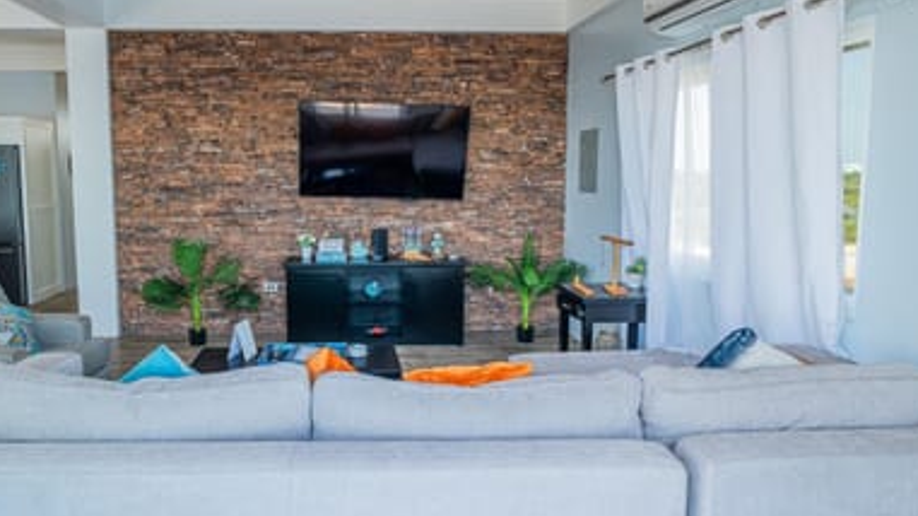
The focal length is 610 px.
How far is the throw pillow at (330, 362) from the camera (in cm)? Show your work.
Endpoints: (308, 375), (353, 365)
Real size ~ 14.7 cm
Size in pixels = sqrt((353 - 308)**2 + (375 - 365)**2) = 46 px
Depth = focal length * real size / size in pixels = 610 * 14.7 / 46 = 194.9 cm
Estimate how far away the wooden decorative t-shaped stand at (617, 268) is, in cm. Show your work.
Endpoints: (614, 235), (619, 295)
Real size ~ 36.3 cm
Size in pixels = sqrt((619 - 614)**2 + (295 - 235)**2) = 60 px
Depth = focal length * real size / size in pixels = 610 * 36.3 / 60 = 369.1 cm
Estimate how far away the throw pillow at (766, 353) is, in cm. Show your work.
Endpoints: (730, 366), (802, 362)
Real size ~ 23.6 cm
Size in pixels = sqrt((802 - 730)**2 + (366 - 362)**2) = 72 px
Depth = focal length * real size / size in pixels = 610 * 23.6 / 72 = 199.9 cm
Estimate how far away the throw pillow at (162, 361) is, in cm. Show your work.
Endpoints: (119, 379), (196, 372)
Real size ~ 25.1 cm
Size in pixels = sqrt((196 - 119)**2 + (379 - 372)**2) = 77 px
Depth = focal length * real size / size in pixels = 610 * 25.1 / 77 = 198.8 cm
